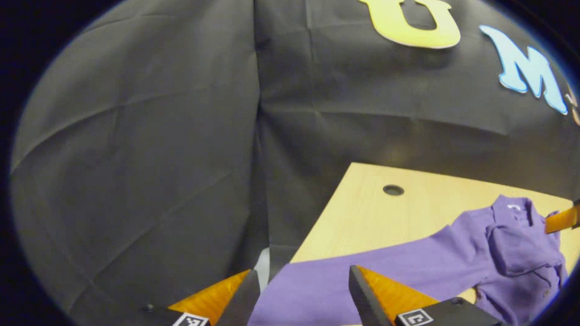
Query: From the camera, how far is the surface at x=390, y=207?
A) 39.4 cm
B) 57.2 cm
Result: A) 39.4 cm
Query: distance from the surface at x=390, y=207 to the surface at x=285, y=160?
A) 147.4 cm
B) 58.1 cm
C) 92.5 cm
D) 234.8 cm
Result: B) 58.1 cm
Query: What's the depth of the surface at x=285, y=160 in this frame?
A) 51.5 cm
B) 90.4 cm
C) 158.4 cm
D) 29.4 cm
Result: B) 90.4 cm
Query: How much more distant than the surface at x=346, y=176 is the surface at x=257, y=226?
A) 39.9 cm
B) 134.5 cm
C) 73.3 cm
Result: A) 39.9 cm
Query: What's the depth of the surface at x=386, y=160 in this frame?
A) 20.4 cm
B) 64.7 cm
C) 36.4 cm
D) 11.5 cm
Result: B) 64.7 cm
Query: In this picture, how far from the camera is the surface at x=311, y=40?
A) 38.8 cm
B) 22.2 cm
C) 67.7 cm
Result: C) 67.7 cm
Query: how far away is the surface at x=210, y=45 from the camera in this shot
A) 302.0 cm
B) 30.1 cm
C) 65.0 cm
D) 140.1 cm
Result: C) 65.0 cm
